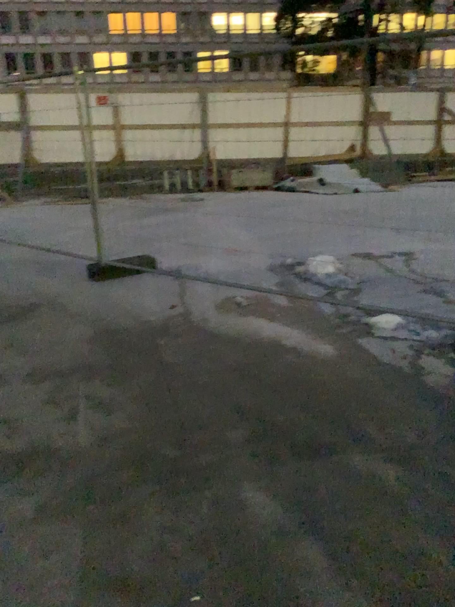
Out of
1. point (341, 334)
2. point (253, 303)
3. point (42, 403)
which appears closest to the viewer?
point (42, 403)

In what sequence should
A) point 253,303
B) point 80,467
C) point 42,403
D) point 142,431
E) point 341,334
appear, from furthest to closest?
point 253,303, point 341,334, point 42,403, point 142,431, point 80,467

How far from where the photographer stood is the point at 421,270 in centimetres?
482

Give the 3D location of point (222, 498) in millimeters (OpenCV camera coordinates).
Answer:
(-16, 840, 2094)

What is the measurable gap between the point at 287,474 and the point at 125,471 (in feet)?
2.37

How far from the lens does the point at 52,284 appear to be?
4.80 meters

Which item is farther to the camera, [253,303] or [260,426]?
[253,303]

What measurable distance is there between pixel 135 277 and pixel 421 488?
11.3ft

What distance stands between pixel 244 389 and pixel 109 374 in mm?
859

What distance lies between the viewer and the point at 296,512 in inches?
79.1

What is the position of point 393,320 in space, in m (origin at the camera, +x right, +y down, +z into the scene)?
(1.26, 0.18, 3.78)

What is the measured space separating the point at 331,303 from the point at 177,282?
1511mm

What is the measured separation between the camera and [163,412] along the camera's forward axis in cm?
270

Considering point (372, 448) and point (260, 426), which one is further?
point (260, 426)

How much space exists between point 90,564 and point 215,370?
1513mm

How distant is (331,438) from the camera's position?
2469mm

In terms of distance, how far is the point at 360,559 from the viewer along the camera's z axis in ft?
5.85

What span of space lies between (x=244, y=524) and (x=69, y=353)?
1.93 m

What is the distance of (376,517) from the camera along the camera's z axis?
197 cm

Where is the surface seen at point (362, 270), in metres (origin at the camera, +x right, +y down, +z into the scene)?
(1.32, -0.26, 4.88)

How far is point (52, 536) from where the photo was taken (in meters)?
1.92

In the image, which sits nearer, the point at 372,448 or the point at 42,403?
the point at 372,448

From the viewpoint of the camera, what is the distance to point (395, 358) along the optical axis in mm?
3258
